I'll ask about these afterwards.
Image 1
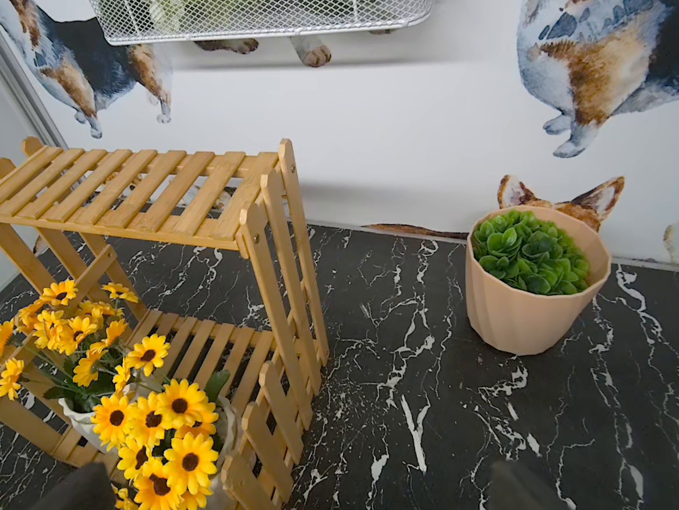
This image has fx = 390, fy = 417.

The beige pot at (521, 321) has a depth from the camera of 41.7 centimetres.
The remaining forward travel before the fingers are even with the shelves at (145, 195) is 24.3 centimetres.
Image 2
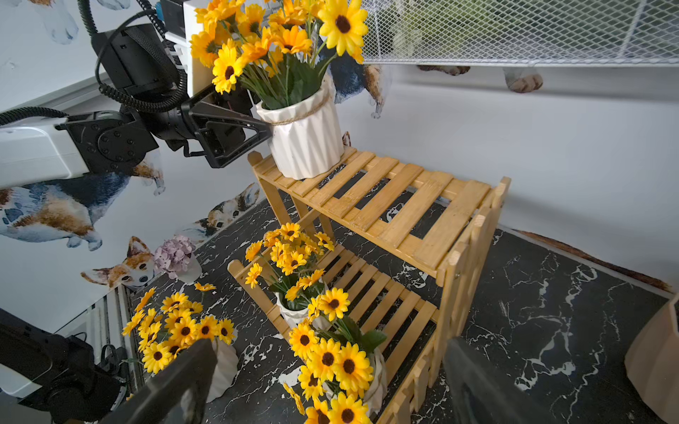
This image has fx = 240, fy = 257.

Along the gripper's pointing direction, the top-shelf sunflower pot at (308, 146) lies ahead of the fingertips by 20.5 centimetres.
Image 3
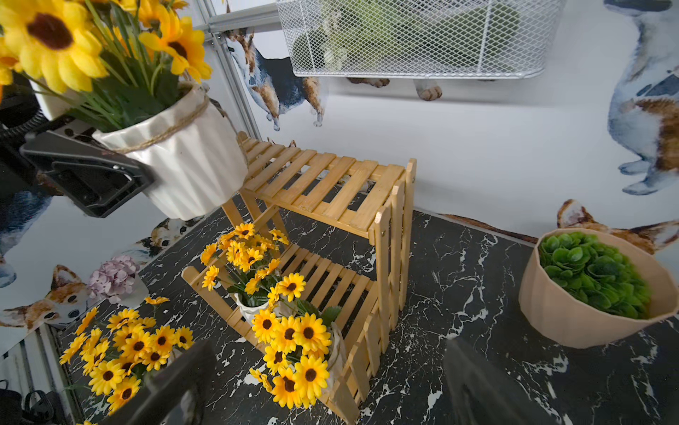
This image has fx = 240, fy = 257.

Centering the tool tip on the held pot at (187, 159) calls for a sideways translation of 11.3 centimetres to the left.
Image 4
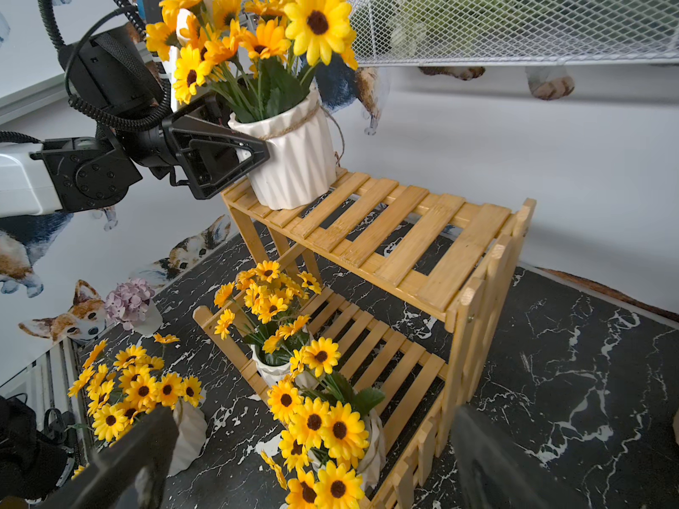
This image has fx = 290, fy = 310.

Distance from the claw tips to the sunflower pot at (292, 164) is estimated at 20.5 centimetres.
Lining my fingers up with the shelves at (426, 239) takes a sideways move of 7.9 centimetres to the right.
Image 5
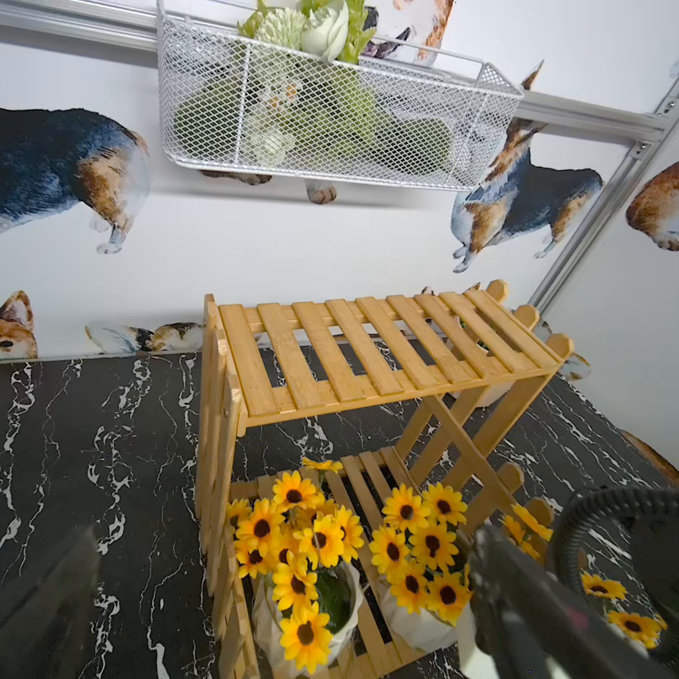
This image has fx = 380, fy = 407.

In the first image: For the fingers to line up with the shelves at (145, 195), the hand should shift 13.0 centimetres to the left.
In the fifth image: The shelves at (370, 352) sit 28.2 centimetres from the camera.
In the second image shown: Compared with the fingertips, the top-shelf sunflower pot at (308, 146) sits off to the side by 2.5 centimetres to the left.
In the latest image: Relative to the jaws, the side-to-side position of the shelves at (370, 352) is 6.3 centimetres to the right.
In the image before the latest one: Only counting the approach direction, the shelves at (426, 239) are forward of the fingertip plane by 12.7 centimetres.
